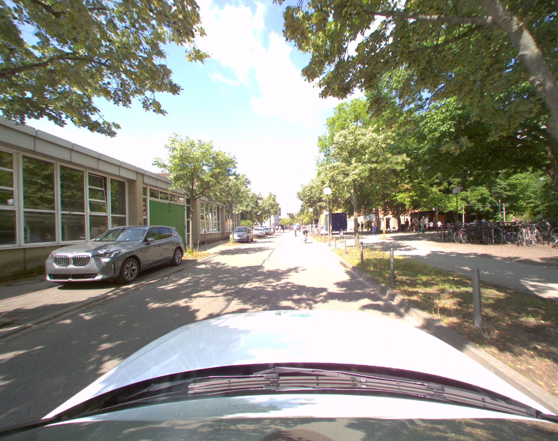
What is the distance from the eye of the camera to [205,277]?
7.29 m

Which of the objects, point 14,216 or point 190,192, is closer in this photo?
point 14,216

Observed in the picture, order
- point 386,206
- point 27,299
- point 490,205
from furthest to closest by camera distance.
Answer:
point 386,206 > point 490,205 > point 27,299

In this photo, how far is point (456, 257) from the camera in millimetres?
7933

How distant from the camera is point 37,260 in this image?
8.18 m

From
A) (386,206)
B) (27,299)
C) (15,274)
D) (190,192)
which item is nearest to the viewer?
(27,299)

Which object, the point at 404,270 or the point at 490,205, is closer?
the point at 404,270

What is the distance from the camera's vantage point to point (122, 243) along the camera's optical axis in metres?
7.18

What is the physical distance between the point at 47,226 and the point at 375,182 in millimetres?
13953

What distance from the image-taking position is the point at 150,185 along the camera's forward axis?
14187mm

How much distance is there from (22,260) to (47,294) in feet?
10.6

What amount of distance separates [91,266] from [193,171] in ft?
22.9

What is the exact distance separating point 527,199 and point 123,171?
36312mm

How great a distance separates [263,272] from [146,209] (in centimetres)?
1039

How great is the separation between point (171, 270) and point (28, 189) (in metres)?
5.38

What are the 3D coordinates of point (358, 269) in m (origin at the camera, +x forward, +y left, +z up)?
(7.16, -2.56, -1.56)

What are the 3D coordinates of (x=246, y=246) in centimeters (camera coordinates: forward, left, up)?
(1841, 261, -208)

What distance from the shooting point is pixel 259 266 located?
8961mm

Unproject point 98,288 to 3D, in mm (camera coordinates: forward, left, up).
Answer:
(6265, 4771, -1796)

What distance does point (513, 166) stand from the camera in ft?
46.0

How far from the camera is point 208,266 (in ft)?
30.7

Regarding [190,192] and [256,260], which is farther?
[190,192]

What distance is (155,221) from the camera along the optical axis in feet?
49.5
